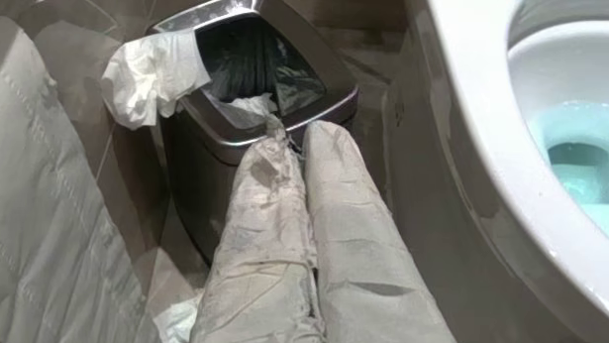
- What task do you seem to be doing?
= I seem to be picking up used tissue and putting it in the trash bin beside the toilet.
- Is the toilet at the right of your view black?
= No, the toilet is white.
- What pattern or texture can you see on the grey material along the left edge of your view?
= It has a quilted look, with stitched lines running across it.
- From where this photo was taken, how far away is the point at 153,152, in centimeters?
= 76.6
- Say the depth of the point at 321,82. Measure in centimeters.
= 68.1
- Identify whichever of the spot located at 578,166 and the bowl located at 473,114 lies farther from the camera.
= spot located at 578,166
